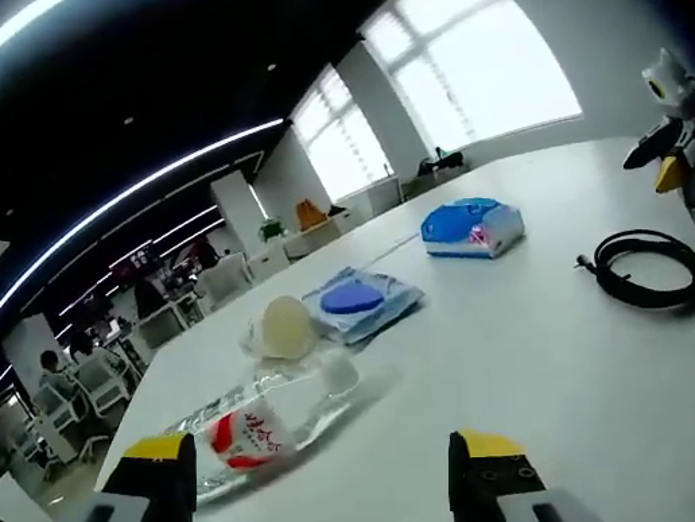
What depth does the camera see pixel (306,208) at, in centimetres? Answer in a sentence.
The camera sees pixel (306,208) at a depth of 351.9 cm.
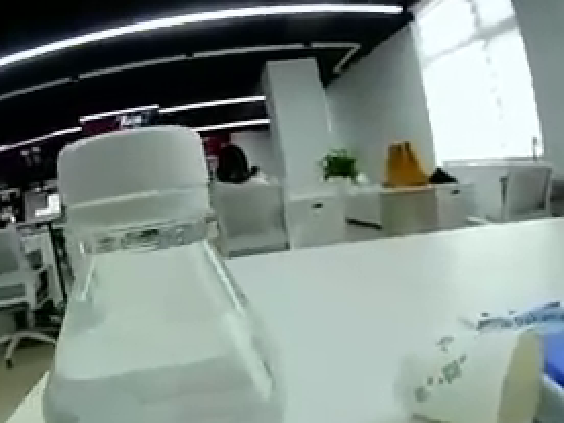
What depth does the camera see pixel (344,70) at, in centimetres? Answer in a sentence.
The camera sees pixel (344,70) at a depth of 595.7 cm.
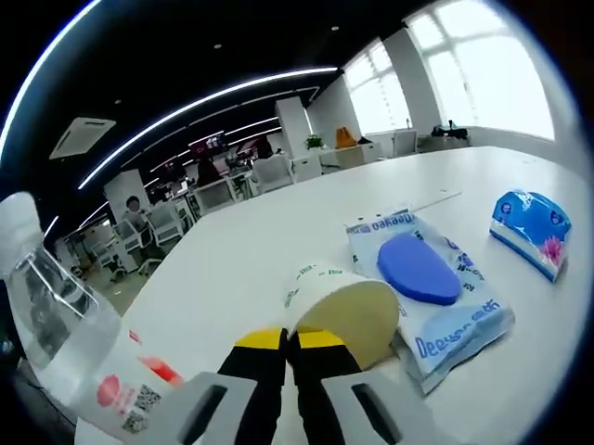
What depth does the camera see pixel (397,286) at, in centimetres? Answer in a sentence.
The camera sees pixel (397,286) at a depth of 15.2 cm.
